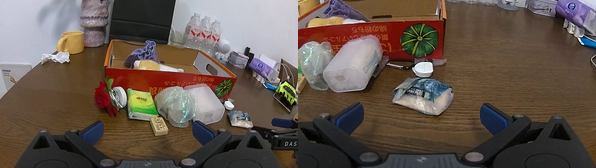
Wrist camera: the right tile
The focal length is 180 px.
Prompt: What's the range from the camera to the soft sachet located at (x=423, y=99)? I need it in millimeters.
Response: about 202 millimeters

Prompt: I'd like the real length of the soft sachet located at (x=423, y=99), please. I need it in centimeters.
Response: about 6.6 centimeters

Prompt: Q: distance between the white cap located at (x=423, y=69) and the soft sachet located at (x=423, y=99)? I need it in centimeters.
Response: about 6.5 centimeters

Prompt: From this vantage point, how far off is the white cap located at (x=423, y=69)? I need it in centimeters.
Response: about 25.9 centimeters

